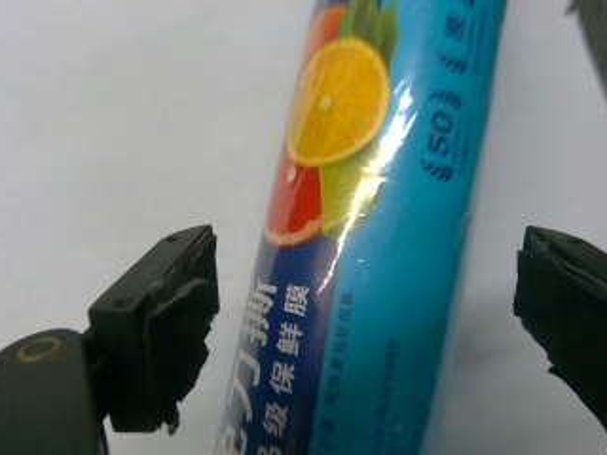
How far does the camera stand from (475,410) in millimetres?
147

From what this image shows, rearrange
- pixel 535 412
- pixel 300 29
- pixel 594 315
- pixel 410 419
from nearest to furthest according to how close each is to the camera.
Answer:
pixel 594 315
pixel 410 419
pixel 535 412
pixel 300 29

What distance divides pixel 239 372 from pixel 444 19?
3.82 inches

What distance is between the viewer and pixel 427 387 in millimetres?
92

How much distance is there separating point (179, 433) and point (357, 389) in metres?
0.096

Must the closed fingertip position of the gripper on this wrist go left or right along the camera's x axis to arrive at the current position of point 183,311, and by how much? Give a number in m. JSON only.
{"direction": "left", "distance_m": 0.038}

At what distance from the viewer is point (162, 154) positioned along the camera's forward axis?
0.170m

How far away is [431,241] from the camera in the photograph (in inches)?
3.62

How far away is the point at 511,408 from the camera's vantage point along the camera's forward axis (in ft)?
0.478

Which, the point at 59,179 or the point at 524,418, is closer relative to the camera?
the point at 524,418

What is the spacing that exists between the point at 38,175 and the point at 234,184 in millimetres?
82

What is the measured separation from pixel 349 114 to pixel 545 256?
2.07 inches

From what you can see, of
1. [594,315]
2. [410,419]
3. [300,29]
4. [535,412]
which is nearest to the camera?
[594,315]

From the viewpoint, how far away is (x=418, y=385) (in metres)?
0.091

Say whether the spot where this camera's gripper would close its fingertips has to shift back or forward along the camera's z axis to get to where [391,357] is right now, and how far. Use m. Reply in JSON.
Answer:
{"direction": "back", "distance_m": 0.023}

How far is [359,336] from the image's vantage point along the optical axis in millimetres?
89

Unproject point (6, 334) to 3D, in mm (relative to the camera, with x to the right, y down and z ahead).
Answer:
(-115, 42, 168)

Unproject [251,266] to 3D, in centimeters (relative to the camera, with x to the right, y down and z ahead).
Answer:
(-2.0, 1.5, 15.9)

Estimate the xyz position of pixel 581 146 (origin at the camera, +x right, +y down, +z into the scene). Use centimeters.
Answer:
(11.0, -3.2, 15.5)

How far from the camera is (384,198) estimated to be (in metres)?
0.092

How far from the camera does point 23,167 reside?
6.96 inches

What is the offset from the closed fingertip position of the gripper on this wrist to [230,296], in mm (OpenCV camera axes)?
(-44, 20, 47)

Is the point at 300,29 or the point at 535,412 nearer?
the point at 535,412

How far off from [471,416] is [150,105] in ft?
0.572

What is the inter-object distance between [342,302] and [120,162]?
124 mm

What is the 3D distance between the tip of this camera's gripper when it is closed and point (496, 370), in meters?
0.081

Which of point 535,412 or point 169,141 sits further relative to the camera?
point 169,141
